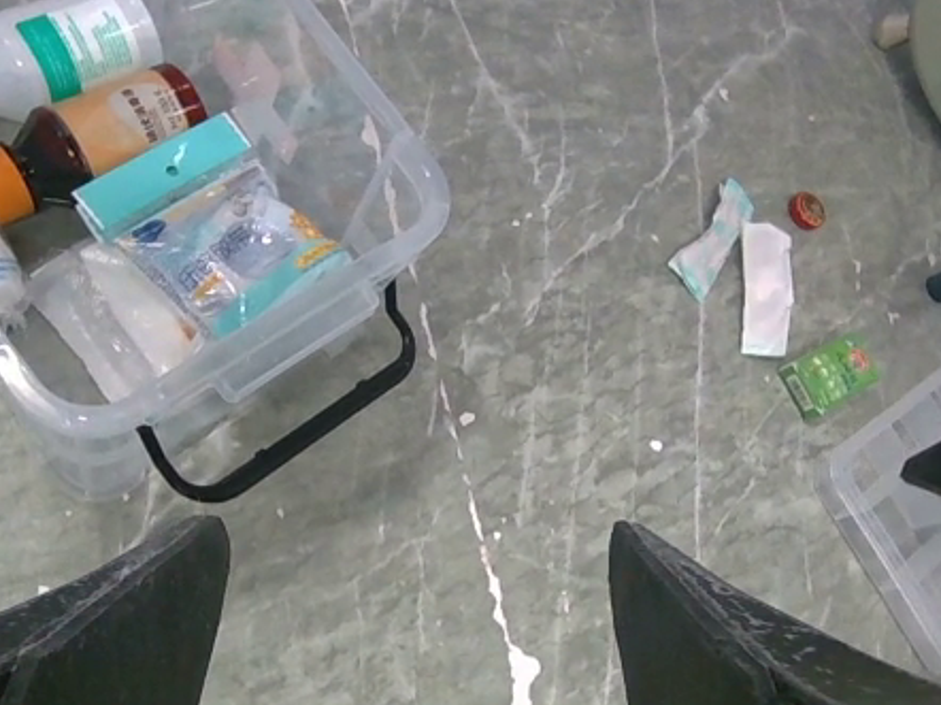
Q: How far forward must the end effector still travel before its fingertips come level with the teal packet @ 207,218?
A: I'd say 21.3 centimetres.
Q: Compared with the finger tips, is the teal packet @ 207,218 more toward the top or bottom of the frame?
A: The teal packet @ 207,218 is closer to the top edge than the finger tips.
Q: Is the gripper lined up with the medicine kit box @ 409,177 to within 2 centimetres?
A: nope
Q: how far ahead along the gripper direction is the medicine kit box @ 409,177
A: 18.4 centimetres along the approach axis.
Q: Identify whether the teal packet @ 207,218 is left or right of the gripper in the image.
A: From what I can see, left.
